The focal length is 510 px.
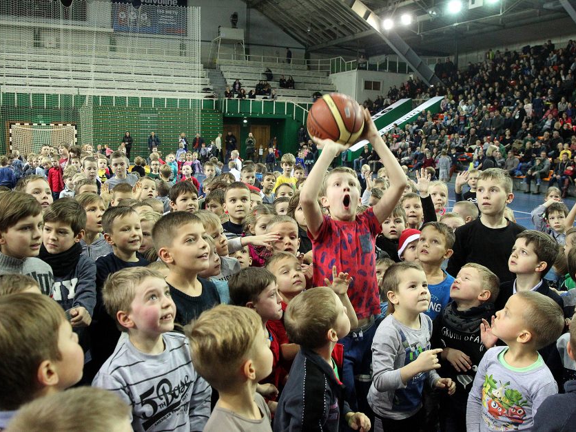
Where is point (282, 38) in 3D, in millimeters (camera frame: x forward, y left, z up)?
(36362, 360, 12552)

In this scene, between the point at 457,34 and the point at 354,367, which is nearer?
the point at 354,367

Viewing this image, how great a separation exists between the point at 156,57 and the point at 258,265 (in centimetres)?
2214

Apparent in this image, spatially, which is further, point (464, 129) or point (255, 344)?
point (464, 129)

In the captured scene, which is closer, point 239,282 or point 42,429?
point 42,429

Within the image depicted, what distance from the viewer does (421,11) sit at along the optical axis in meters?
25.4

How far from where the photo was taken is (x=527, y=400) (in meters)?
2.46

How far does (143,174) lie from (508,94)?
1769 centimetres

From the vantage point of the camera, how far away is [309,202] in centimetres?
288

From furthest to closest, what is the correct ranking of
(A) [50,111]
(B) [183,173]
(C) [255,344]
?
(A) [50,111]
(B) [183,173]
(C) [255,344]

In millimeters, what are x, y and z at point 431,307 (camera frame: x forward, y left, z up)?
(3546, -996, -636)

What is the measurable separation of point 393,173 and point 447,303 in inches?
42.5

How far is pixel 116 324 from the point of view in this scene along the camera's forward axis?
3.02 meters

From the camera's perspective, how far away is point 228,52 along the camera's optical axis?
33.7 meters

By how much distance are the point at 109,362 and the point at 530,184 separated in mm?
17246

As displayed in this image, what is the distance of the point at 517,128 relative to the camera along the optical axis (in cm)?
2022

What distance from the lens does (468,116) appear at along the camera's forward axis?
2299 centimetres

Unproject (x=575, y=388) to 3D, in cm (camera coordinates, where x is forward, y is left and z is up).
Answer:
(202, -115, -69)

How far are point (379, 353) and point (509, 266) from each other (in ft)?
4.19

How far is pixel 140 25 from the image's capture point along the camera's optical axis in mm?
24825

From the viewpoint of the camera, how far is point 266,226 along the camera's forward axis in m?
4.17

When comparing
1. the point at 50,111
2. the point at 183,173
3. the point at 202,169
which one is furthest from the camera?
the point at 50,111

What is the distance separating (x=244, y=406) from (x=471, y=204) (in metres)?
4.47
